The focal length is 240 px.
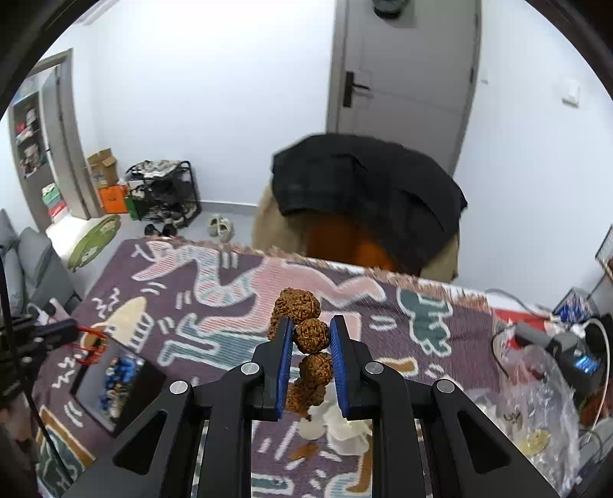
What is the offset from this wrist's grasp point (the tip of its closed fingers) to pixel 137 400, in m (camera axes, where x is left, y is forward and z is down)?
(0.203, 0.056, 0.124)

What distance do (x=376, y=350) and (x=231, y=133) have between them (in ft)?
5.274

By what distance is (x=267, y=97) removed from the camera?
3.904 feet

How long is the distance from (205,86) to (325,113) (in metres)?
0.850

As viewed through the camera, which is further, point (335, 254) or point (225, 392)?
point (335, 254)

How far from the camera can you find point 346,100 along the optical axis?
114.2 cm

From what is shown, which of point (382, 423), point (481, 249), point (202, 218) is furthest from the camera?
point (202, 218)

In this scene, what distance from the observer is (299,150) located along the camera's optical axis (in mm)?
523

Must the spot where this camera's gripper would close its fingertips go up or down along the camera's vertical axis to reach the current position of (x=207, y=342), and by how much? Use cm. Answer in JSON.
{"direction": "down", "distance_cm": 7.4}

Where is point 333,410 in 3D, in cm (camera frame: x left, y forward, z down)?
(-2.6, 22.8, 16.5)

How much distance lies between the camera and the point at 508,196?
737 mm

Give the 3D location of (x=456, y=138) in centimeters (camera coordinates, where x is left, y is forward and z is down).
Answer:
(-93.4, 114.2, -80.5)

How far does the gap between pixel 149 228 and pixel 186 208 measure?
0.341m

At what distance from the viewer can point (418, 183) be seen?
0.474 meters

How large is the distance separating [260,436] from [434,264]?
48.5cm

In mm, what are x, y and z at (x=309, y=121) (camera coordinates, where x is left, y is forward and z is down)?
(3, 1277, -886)

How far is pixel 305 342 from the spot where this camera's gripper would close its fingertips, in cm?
1.5

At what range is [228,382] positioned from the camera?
0.070 metres

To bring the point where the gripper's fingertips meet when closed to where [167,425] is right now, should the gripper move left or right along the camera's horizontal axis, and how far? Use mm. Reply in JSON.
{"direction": "left", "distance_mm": 42}

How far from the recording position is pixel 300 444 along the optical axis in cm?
21.0

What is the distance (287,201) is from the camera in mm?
490

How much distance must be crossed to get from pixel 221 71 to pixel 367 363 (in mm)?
1718

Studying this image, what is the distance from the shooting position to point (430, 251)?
18.95 inches

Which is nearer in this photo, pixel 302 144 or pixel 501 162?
pixel 302 144

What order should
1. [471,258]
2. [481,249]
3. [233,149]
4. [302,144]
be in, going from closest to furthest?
[302,144], [481,249], [471,258], [233,149]

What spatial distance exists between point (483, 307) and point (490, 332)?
0.202ft

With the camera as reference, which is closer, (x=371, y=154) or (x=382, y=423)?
(x=382, y=423)
